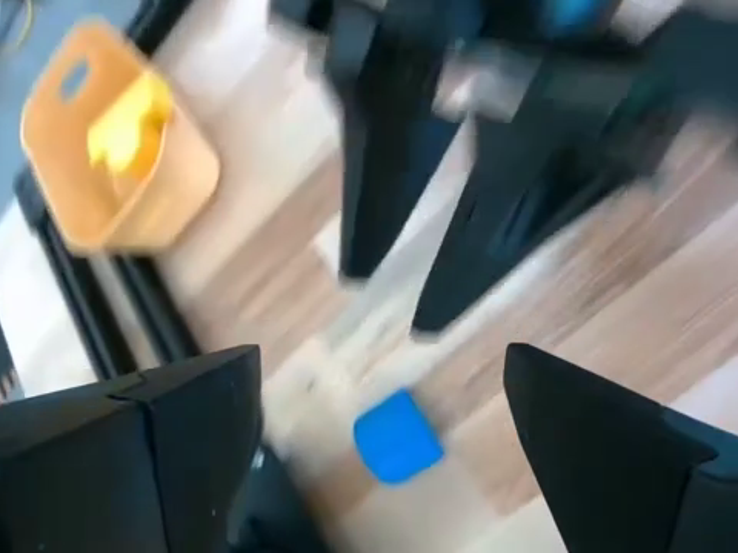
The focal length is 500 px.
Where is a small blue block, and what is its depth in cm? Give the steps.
Position in the image: (398, 446)
Endpoints: (374, 408), (416, 472)
Apparent size = √((416 - 374)² + (472 - 408)²) = 77 px
Real size ≈ 3.7 cm
Depth = focal length × real size / apparent size = 500 × 3.7 / 77 = 24.0 cm
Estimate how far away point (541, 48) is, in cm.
13.3
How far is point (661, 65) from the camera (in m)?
0.106
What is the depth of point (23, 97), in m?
2.129
